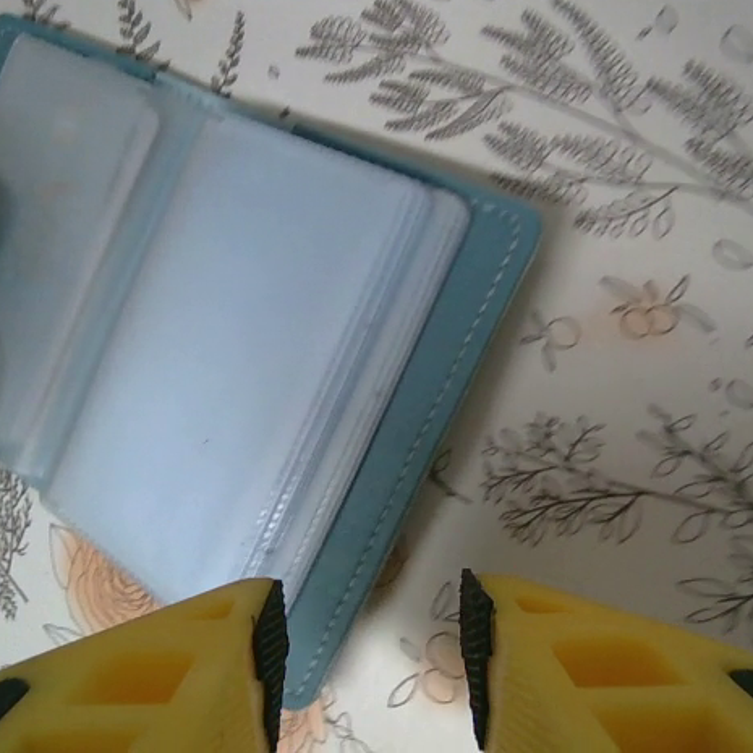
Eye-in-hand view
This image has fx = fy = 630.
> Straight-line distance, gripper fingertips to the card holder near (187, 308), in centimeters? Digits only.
7.2
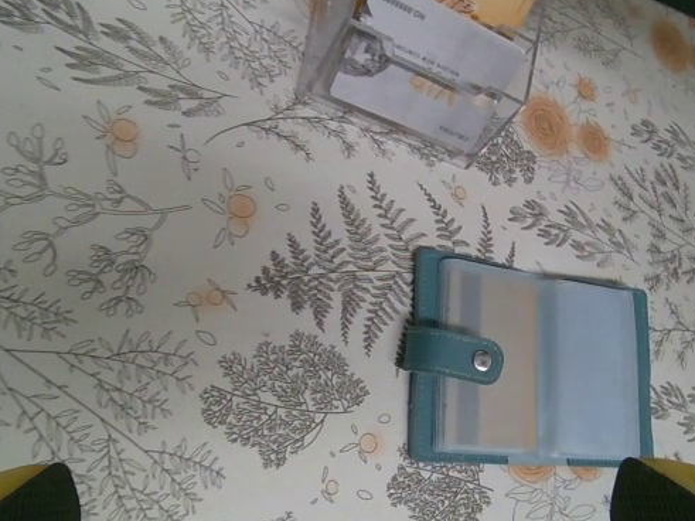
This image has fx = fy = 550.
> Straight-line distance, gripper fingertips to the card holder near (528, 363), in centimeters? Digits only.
21.8
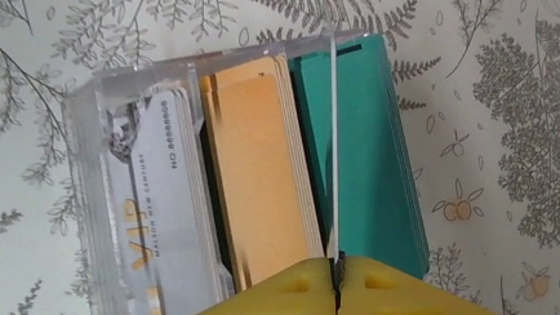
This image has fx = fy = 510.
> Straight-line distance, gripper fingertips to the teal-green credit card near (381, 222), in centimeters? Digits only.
9.3
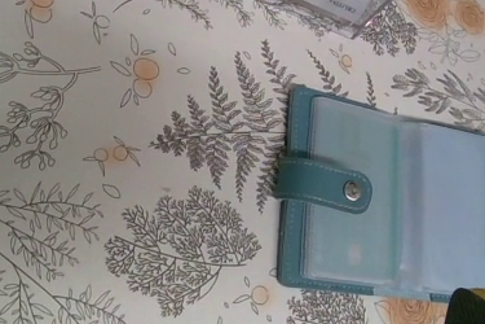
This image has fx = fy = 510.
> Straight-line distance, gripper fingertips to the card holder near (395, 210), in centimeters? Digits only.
21.1
